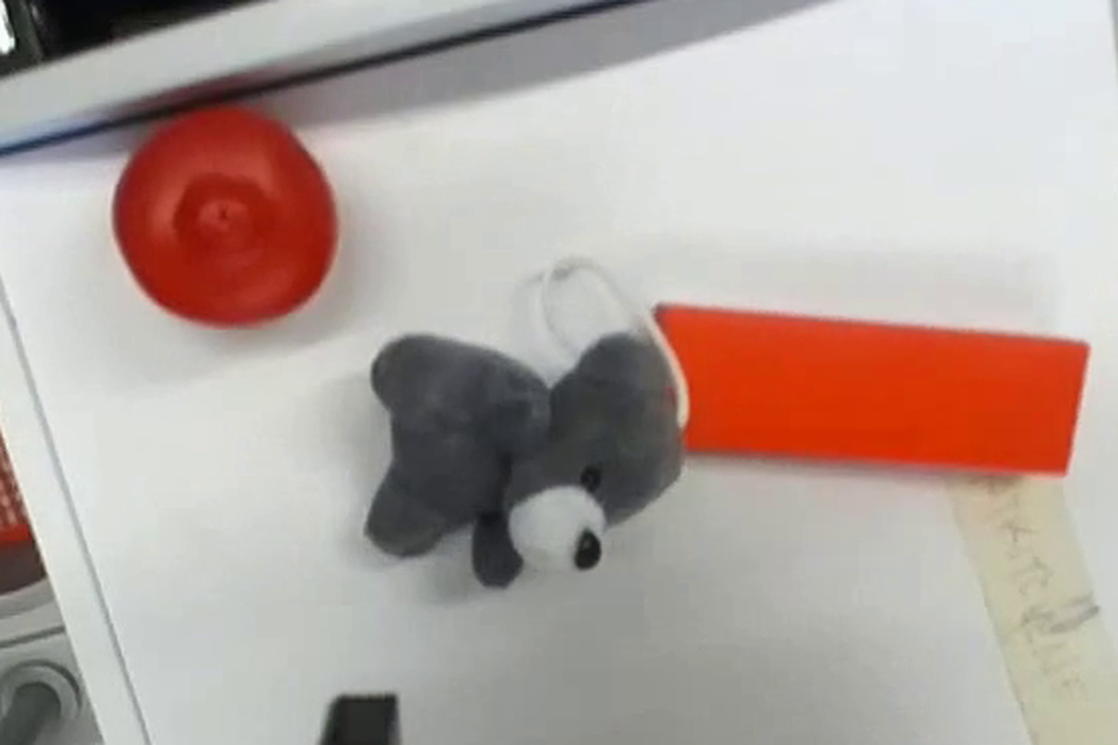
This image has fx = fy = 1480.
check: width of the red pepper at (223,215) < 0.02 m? No
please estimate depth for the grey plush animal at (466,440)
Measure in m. Roughly 0.292 m.
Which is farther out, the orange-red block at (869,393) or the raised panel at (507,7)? The orange-red block, by depth.
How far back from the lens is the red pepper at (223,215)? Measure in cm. About 26.3 cm from the camera.
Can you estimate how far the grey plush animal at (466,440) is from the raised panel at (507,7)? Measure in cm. It's about 8.0 cm.
